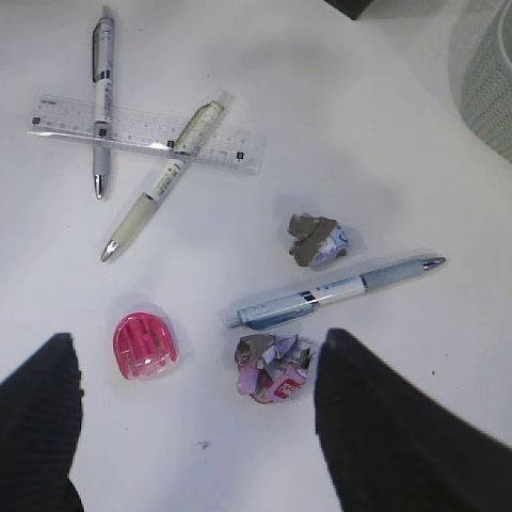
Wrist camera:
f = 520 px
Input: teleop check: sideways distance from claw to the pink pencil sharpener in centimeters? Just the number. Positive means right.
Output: -2.8
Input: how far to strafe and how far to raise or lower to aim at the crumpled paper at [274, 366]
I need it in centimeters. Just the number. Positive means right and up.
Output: 5.2, -13.3
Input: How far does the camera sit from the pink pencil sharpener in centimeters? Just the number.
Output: 33.6
